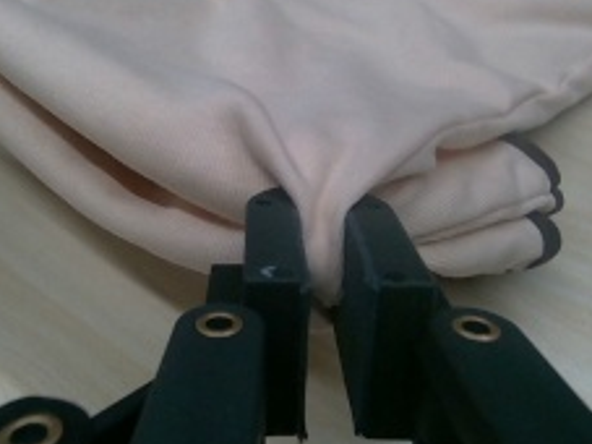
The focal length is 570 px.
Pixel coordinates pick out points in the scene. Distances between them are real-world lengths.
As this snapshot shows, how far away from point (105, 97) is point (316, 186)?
4.2 centimetres

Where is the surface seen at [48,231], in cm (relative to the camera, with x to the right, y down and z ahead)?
(-7.7, 0.3, 17.1)

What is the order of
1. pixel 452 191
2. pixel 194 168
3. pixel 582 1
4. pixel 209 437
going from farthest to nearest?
pixel 582 1
pixel 452 191
pixel 194 168
pixel 209 437

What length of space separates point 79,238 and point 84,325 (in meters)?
0.03

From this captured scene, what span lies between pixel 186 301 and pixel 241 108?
7.5cm

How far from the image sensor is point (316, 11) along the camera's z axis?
252 mm

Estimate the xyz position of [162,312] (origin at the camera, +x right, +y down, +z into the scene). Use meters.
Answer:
(-0.036, 0.024, 0.153)

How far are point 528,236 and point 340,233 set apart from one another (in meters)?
0.06

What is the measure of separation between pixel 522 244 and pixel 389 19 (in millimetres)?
146

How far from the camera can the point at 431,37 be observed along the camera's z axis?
22.4 centimetres

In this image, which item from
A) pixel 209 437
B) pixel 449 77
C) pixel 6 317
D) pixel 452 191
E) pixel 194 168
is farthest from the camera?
pixel 449 77

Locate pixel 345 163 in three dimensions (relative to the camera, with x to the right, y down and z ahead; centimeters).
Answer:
(0.8, -1.0, 9.9)

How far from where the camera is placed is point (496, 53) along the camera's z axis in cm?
22.3

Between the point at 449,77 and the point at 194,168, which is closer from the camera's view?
the point at 194,168

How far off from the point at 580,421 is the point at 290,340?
3.3 cm

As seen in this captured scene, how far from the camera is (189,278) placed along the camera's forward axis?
16.1cm

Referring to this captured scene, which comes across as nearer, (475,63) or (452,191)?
(452,191)

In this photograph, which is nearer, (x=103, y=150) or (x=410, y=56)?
(x=103, y=150)

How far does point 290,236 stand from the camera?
3.28 inches

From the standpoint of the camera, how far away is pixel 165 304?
0.15 meters

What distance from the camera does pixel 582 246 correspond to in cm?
17.6

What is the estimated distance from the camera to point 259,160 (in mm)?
97

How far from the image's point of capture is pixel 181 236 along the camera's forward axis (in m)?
0.10
